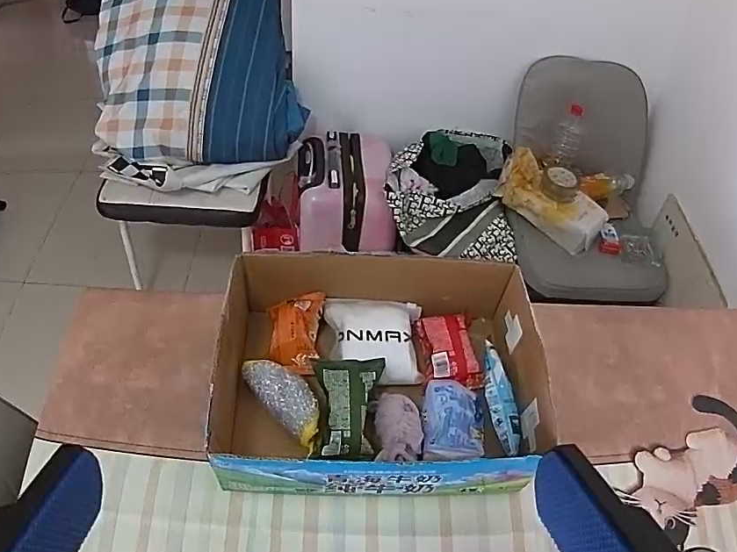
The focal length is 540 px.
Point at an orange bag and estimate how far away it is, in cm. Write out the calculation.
Pixel: (297, 326)
Edge pixels: (286, 366), (296, 297)
Size in pixels = sqrt((296 - 286)**2 + (366 - 297)**2) = 70 px
Actual size ~ 8.5 cm
Distance from the camera = focal length * actual size / size in pixels = 540 * 8.5 / 70 = 65.6 cm
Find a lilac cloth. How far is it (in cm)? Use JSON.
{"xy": [397, 423], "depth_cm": 56.4}
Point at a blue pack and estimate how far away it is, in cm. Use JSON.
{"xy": [450, 418], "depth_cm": 56.4}
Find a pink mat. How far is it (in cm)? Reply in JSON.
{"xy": [663, 361], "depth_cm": 66.8}
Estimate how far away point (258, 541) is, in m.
0.52
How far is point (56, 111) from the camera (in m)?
2.44
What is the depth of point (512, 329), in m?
0.63
